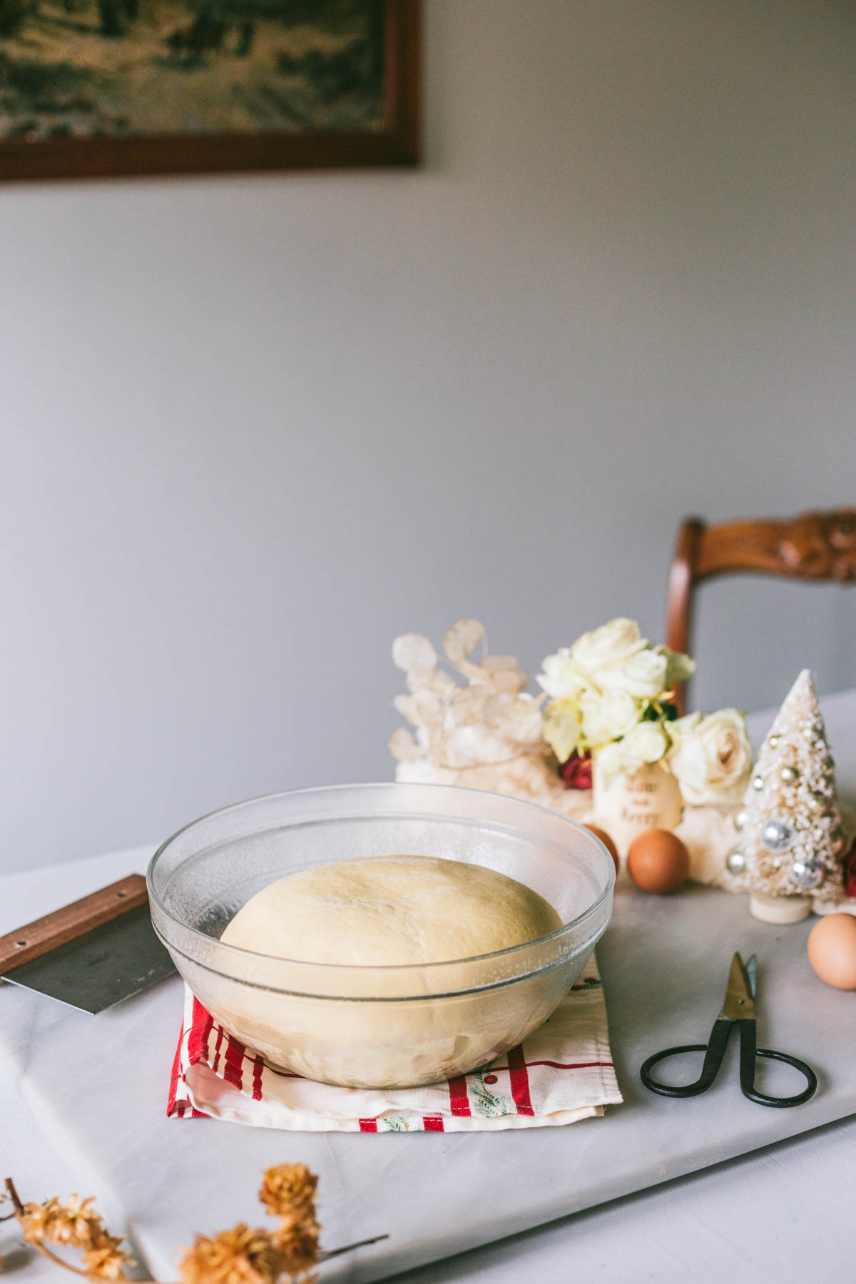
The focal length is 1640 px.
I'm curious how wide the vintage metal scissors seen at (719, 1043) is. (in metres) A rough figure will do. 0.09 m
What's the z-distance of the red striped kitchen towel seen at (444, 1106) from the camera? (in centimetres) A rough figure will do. 93 cm
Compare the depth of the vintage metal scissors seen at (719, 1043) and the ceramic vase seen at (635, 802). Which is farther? The ceramic vase
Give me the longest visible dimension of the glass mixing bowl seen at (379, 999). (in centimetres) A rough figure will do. 26 cm
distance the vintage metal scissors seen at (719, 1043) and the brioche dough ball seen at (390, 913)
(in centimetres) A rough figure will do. 22 cm
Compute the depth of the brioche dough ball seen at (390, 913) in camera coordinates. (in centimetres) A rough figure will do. 93 cm
